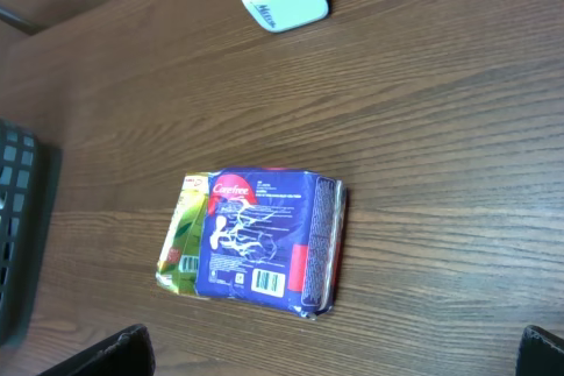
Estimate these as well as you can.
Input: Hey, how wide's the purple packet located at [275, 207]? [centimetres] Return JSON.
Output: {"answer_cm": 12.8}
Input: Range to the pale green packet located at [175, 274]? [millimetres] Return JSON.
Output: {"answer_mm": 372}
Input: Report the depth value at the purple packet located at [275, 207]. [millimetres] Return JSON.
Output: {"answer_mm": 327}
